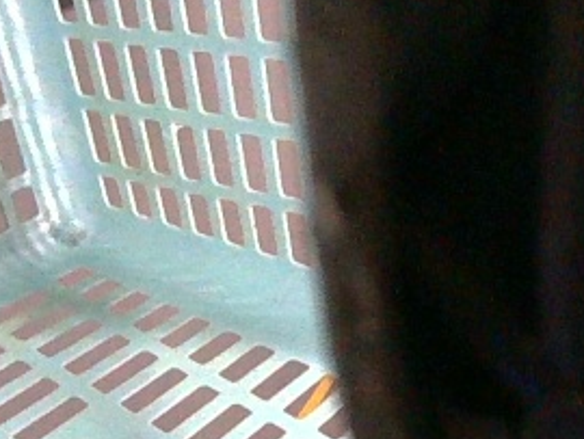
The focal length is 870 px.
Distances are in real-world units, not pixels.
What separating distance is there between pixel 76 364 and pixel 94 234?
0.243 feet

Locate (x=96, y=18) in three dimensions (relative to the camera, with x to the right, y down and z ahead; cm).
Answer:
(-6.6, -6.9, 32.0)

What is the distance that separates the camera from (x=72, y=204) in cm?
36.2

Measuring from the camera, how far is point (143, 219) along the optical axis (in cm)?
35.0

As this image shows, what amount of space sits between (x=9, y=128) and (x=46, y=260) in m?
0.05

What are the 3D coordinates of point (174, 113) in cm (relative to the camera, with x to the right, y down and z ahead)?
(-4.0, -3.6, 31.6)

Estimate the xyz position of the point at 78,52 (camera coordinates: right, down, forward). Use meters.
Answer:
(-0.074, -0.058, 0.330)

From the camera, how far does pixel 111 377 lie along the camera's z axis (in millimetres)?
292

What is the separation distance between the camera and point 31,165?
35.5 cm

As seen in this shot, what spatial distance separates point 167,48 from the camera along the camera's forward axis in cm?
30.5

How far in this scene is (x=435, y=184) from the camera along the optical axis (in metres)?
0.07

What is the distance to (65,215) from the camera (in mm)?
363

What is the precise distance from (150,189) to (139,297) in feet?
0.14

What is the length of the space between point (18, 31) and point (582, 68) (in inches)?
12.13

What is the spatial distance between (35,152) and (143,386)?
0.11 meters

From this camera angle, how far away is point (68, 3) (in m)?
0.33

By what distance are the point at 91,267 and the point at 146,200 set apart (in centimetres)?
3.3

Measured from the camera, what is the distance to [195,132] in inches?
12.30
